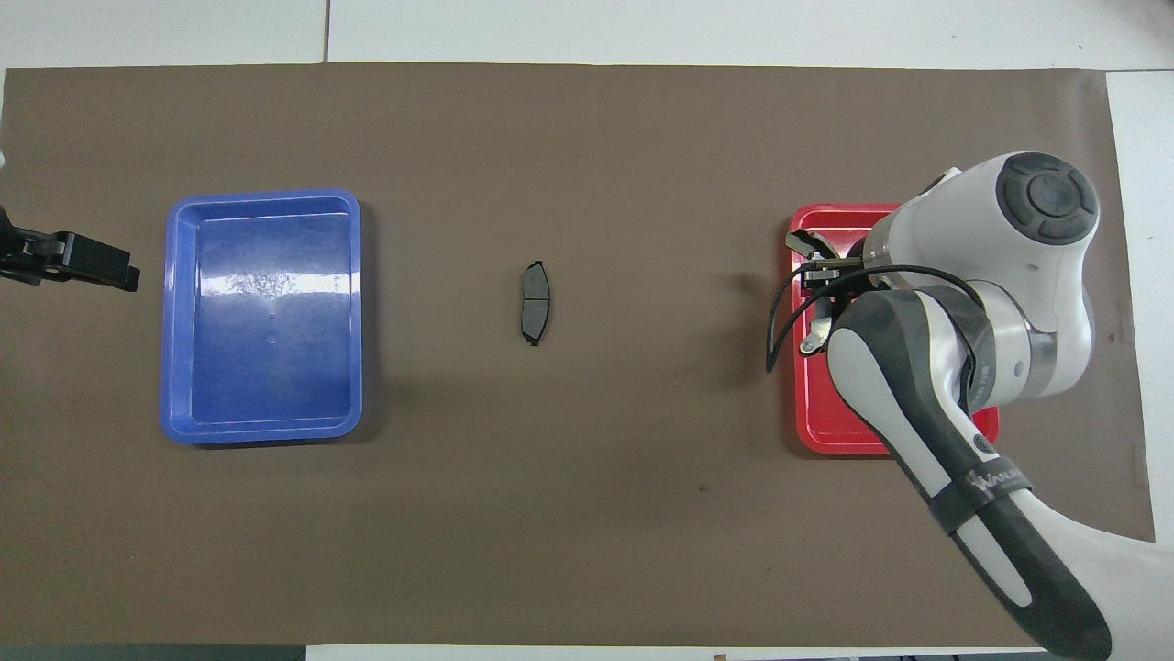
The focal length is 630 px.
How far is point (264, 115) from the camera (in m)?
0.89
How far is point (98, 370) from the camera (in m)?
0.85
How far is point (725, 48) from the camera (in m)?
0.91
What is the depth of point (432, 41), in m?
0.91
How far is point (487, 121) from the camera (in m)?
0.89
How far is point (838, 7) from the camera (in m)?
0.92
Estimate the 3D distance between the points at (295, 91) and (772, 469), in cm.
84.8
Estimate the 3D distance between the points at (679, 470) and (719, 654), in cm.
23.7
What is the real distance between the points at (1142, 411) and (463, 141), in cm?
99.6
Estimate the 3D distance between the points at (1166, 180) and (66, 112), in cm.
157.1
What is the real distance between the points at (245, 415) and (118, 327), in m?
0.22
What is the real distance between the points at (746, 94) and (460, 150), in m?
0.41
